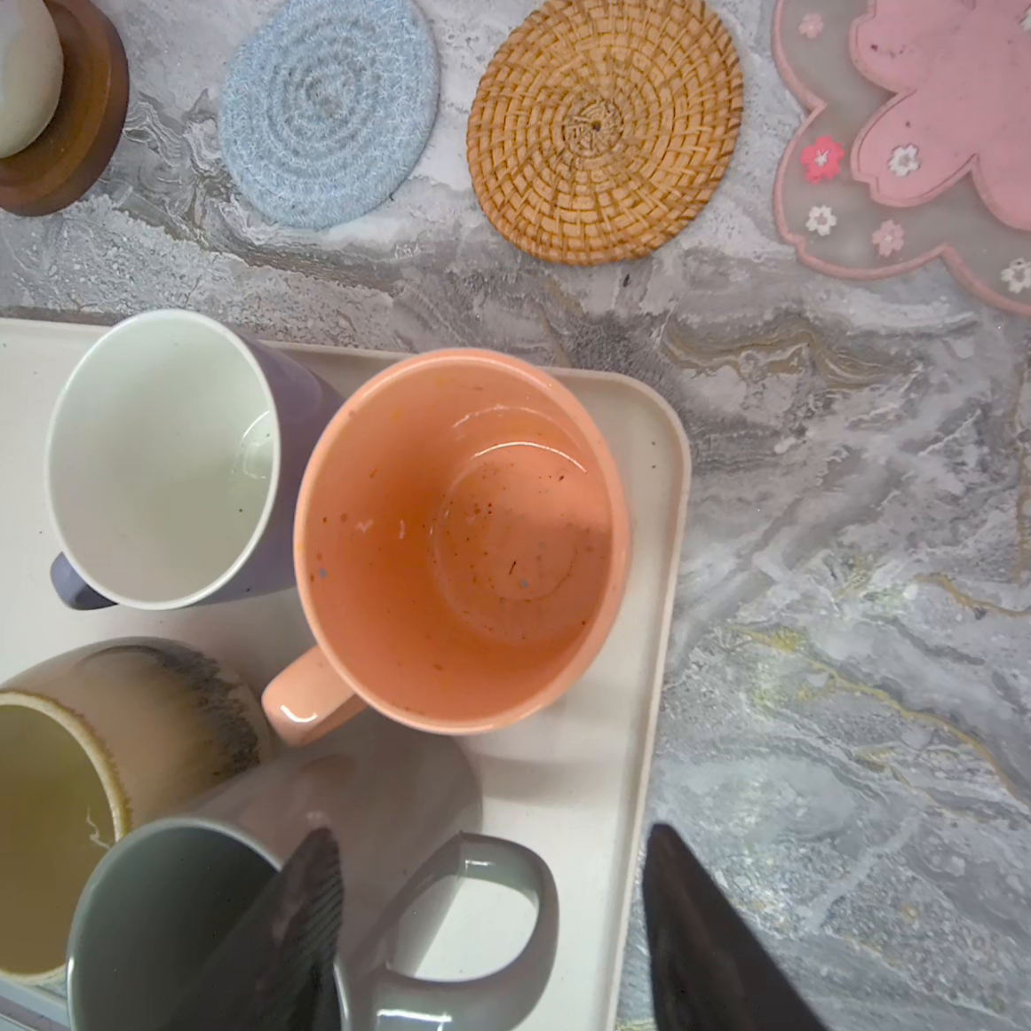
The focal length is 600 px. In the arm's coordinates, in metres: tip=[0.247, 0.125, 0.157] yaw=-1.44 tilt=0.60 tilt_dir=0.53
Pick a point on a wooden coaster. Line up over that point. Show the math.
Wooden coaster: at (47, 175)
Where the gripper would land: (575, 686)
Error right in the image ≈ -0.258 m
Error up in the image ≈ 0.229 m
Image right, in the arm's axes = (cos(yaw), sin(yaw)) = (cos(-1.44), sin(-1.44)) = (0.130, -0.991)
Image up, in the arm's axes = (-sin(yaw), cos(yaw)) = (0.991, 0.130)
Move = error right × image right + error up × image up = -0.258 × (0.130, -0.991) + 0.229 × (0.991, 0.130) = (0.193, 0.285) m
Goal = tip + move = (0.247, 0.125) + (0.193, 0.285) = (0.440, 0.410) m
Length of the move = √(0.193² + 0.285²) = 0.344 m
Already lined up (within 0.02 m)? 0.344 ≥ 0.02, so no
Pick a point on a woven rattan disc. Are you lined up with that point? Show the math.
Woven rattan disc: at (609, 94)
Where the gripper would land: (575, 686)
Error right in the image ≈ 0.018 m
Error up in the image ≈ 0.218 m
Image right, in the arm's axes = (cos(yaw), sin(yaw)) = (cos(-1.44), sin(-1.44)) = (0.130, -0.991)
Image up, in the arm's axes = (-sin(yaw), cos(yaw)) = (0.991, 0.130)
Move = error right × image right + error up × image up = 0.018 × (0.130, -0.991) + 0.218 × (0.991, 0.130) = (0.218, 0.011) m
Goal = tip + move = (0.247, 0.125) + (0.218, 0.011) = (0.465, 0.136) m
Length of the move = √(0.218² + 0.011²) = 0.218 m
Lined up (within 0.02 m)? 0.218 ≥ 0.02, so no
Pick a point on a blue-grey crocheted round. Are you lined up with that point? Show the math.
Blue-grey crocheted round: at (331, 94)
Where the gripper would land: (575, 686)
Error right in the image ≈ -0.104 m
Error up in the image ≈ 0.241 m
Image right, in the arm's axes = (cos(yaw), sin(yaw)) = (cos(-1.44), sin(-1.44)) = (0.130, -0.991)
Image up, in the arm's axes = (-sin(yaw), cos(yaw)) = (0.991, 0.130)
Move = error right × image right + error up × image up = -0.104 × (0.130, -0.991) + 0.241 × (0.991, 0.130) = (0.225, 0.134) m
Goal = tip + move = (0.247, 0.125) + (0.225, 0.134) = (0.472, 0.259) m
Length of the move = √(0.225² + 0.134²) = 0.262 m
Lined up (within 0.02 m)? 0.262 ≥ 0.02, so no
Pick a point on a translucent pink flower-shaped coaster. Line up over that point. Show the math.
Translucent pink flower-shaped coaster: at (1000, 130)
Where the gripper would land: (575, 686)
Error right in the image ≈ 0.148 m
Error up in the image ≈ 0.182 m
Image right, in the arm's axes = (cos(yaw), sin(yaw)) = (cos(-1.44), sin(-1.44)) = (0.130, -0.991)
Image up, in the arm's axes = (-sin(yaw), cos(yaw)) = (0.991, 0.130)
Move = error right × image right + error up × image up = 0.148 × (0.130, -0.991) + 0.182 × (0.991, 0.130) = (0.200, -0.123) m
Goal = tip + move = (0.247, 0.125) + (0.200, -0.123) = (0.447, 0.002) m
Length of the move = √(0.200² + (-0.123)²) = 0.235 m
Already lined up (within 0.02 m)? 0.235 ≥ 0.02, so no
